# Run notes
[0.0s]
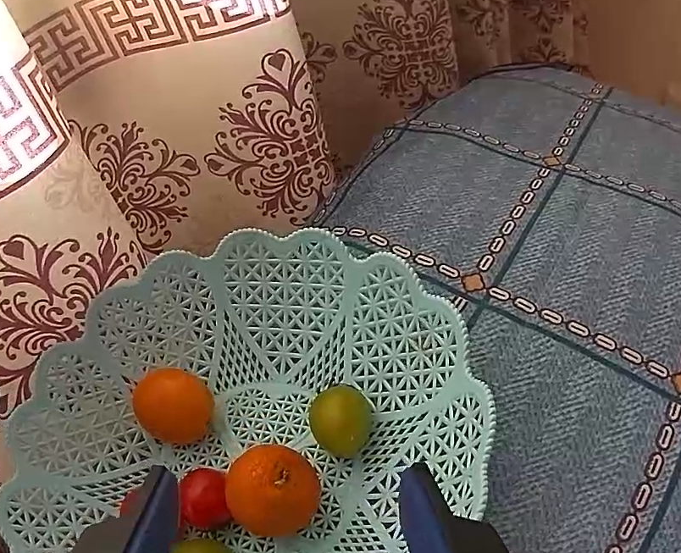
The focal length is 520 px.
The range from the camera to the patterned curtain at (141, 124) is 34cm.
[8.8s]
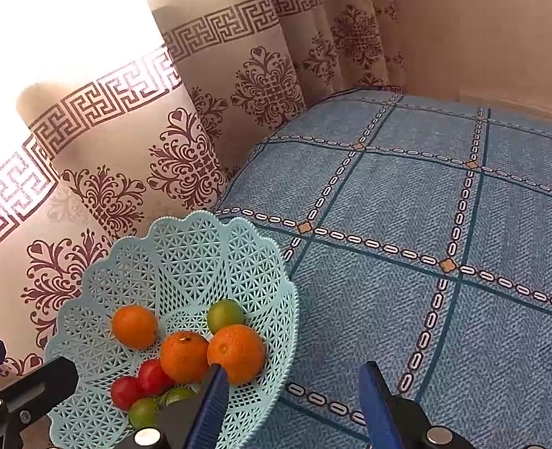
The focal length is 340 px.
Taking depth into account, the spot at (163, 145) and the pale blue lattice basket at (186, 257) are 14cm apart.
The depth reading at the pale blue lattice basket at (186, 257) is 29cm.
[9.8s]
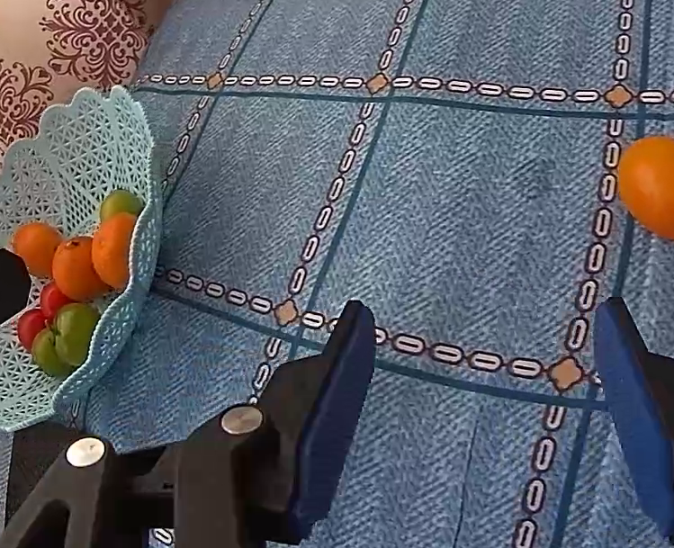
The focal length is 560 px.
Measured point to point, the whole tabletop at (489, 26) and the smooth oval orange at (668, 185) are 14cm apart.
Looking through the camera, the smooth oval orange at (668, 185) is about 17cm away.
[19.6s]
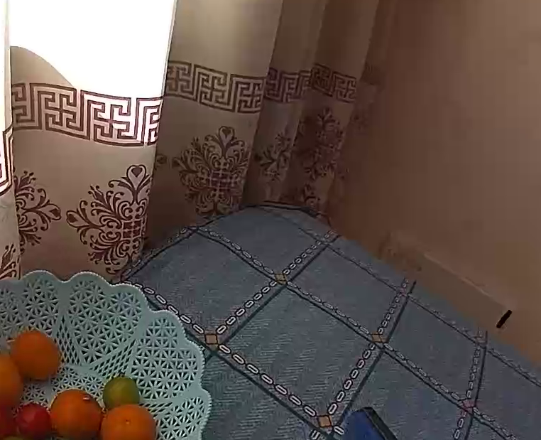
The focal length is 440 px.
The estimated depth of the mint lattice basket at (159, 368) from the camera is 32cm.
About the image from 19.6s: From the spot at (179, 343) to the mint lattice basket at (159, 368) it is 3cm.
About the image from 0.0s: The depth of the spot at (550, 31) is 61cm.
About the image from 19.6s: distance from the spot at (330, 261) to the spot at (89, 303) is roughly 31cm
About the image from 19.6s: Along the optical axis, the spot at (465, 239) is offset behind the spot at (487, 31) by 21cm.
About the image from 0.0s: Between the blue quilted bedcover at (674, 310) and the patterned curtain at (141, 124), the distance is 36cm.
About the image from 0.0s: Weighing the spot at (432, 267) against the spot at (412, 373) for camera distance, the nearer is the spot at (412, 373).
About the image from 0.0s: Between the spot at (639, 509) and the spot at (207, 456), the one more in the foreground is the spot at (639, 509).
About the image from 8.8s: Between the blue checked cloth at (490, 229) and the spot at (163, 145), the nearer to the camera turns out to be the blue checked cloth at (490, 229).
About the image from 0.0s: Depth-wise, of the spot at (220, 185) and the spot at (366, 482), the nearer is the spot at (366, 482).
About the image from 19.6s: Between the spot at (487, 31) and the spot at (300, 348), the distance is 91cm.
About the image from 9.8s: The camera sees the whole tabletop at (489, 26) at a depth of 27cm.
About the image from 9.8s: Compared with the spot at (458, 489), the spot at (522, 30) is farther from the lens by 6cm.
